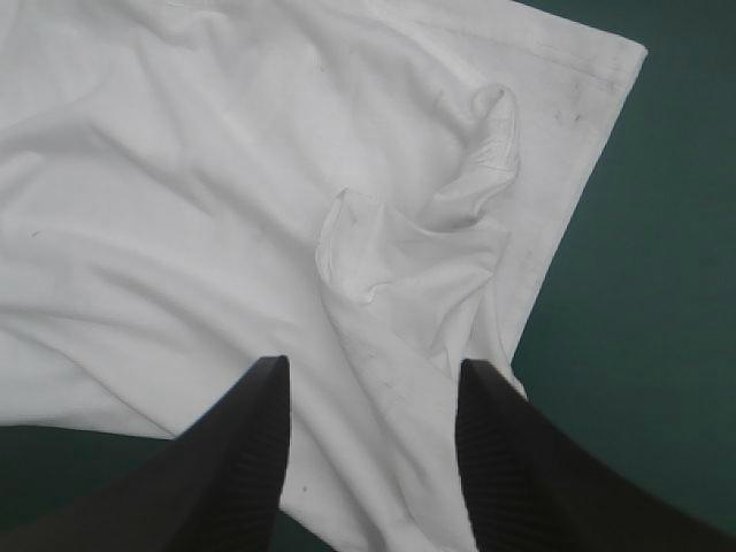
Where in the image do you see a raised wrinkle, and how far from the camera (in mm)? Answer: (460, 201), 271 mm
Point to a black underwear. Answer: I'd need a view that shows the black underwear, and this one doesn't.
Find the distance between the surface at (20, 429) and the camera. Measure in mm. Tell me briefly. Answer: From the viewpoint of this photo, the surface at (20, 429) is 341 mm away.
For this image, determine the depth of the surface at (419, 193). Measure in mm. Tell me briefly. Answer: The surface at (419, 193) has a depth from the camera of 303 mm.
